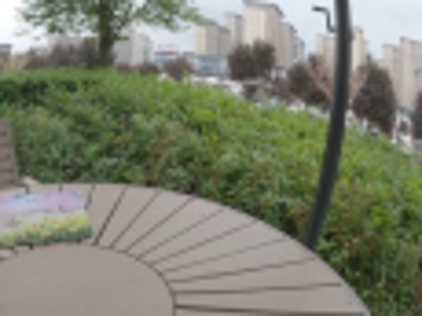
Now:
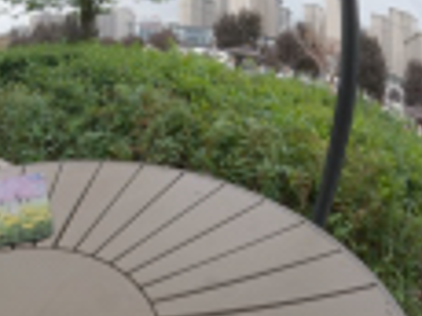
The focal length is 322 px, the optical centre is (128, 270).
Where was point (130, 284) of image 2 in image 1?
[152, 273]
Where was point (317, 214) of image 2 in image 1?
[309, 240]
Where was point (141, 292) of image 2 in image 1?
[161, 277]
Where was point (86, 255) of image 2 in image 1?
[120, 251]
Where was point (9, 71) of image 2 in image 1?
[30, 93]
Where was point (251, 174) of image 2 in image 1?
[254, 204]
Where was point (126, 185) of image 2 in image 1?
[148, 203]
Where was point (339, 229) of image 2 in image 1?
[334, 257]
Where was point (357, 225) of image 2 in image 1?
[352, 253]
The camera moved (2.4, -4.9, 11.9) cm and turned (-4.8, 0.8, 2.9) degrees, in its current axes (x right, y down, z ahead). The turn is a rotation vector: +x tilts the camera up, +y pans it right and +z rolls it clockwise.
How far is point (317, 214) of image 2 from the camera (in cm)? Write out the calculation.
In image 1: (309, 240)
Lens distortion: too large to triangulate
Depth ~ 77.0 cm
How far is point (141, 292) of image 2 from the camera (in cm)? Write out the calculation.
In image 1: (161, 277)
Lens distortion: small
Corrected for the turn = (161, 277) rotated by (4.8, -0.8, -2.9) degrees = (156, 248)
Disparity in y = 248 - 292 = -44 px
Pixels from centre = 248 - 270 = -22 px
Depth = (focal length * move down - pixels from centre * move ahead) / disparity = (322 * (-4.9) - (-22) * 11.9) / (-44) = (-1577.8 - (-261.8)) / (-44) = -1316 / (-44) = 29.9 cm
